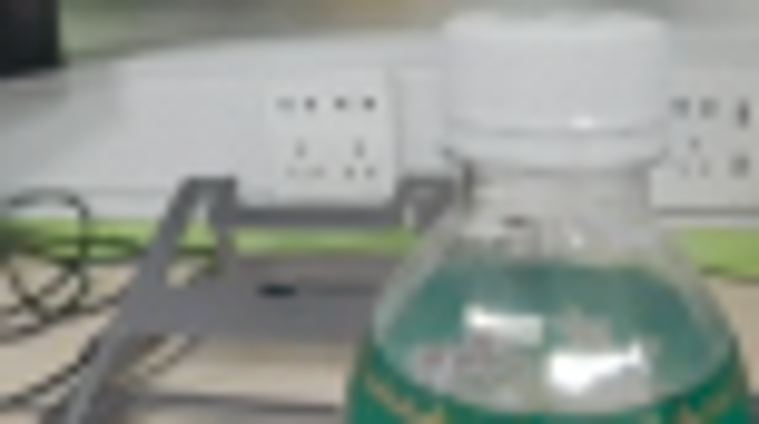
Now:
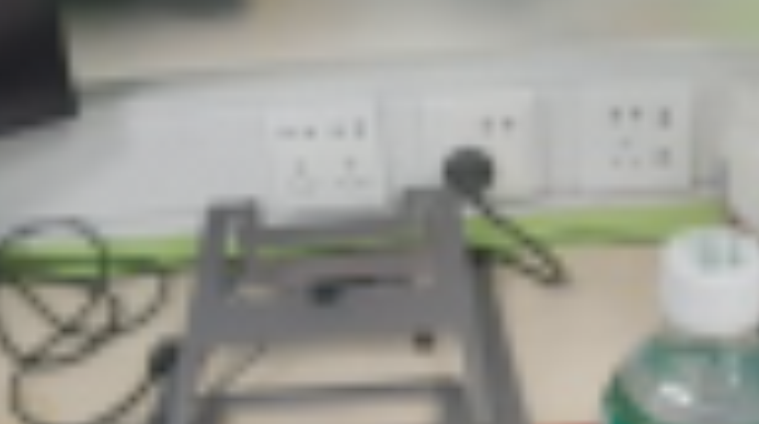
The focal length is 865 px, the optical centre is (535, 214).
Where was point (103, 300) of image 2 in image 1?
[74, 279]
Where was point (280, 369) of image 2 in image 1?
[209, 372]
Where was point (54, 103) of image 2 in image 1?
[37, 52]
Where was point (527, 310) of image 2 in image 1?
hidden
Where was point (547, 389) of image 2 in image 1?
out of view
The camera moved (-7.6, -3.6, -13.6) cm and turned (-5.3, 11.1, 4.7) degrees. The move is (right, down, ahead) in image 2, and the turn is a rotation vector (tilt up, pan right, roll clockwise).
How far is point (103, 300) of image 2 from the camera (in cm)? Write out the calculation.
In image 1: (74, 279)
Lens distortion: too large to triangulate
Depth by eye: about 60.4 cm
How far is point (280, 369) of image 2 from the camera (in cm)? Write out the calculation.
In image 1: (209, 372)
Lens distortion: too large to triangulate
Depth by eye: about 52.9 cm
